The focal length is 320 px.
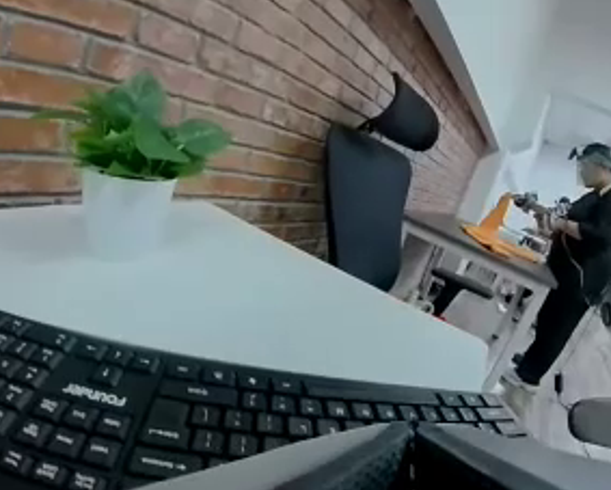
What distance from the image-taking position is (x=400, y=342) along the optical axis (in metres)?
0.35

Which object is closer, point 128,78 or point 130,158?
point 130,158

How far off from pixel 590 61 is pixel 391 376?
3156 mm

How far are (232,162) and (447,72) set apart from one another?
1139mm

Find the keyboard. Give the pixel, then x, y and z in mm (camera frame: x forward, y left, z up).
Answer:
(152,415), at (179, 93, -95)

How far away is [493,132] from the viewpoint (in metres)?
1.89

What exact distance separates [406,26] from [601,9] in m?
2.47

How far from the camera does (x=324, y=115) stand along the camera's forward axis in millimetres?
861

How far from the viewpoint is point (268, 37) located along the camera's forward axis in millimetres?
635

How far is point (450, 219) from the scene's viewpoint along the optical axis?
1947 mm

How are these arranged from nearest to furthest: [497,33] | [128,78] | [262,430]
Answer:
[262,430] → [128,78] → [497,33]

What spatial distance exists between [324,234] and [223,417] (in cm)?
93.5

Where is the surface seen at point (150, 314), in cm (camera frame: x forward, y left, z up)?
(29.9, 14.3, -6.0)

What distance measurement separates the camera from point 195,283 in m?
0.37

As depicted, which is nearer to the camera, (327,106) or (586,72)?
(327,106)

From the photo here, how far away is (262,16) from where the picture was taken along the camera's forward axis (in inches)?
23.50

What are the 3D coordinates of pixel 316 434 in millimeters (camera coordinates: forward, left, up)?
(191, -1, -119)

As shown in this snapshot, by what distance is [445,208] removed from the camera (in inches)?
86.04
